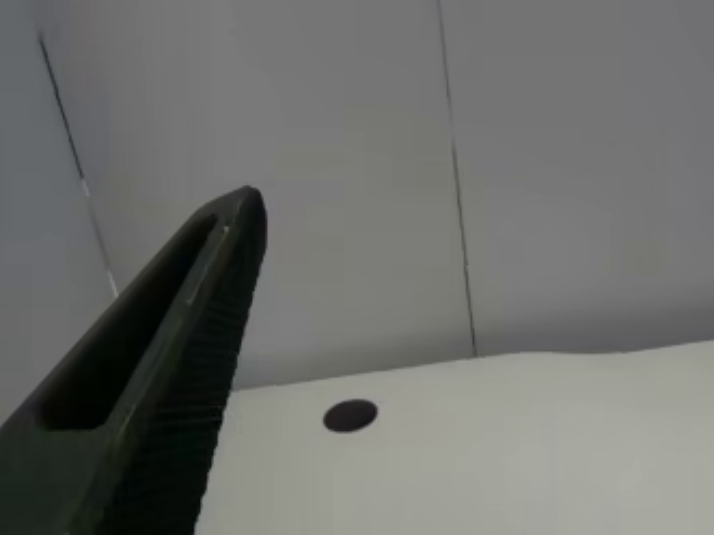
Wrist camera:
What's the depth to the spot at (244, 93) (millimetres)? 761 mm.
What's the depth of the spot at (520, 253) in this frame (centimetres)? 81.4 cm.
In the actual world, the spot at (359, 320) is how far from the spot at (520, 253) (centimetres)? 21.1 cm.
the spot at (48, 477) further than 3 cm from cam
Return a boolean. True
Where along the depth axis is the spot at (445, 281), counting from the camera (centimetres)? 83.3 cm.
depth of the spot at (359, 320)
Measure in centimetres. 85.7 cm.
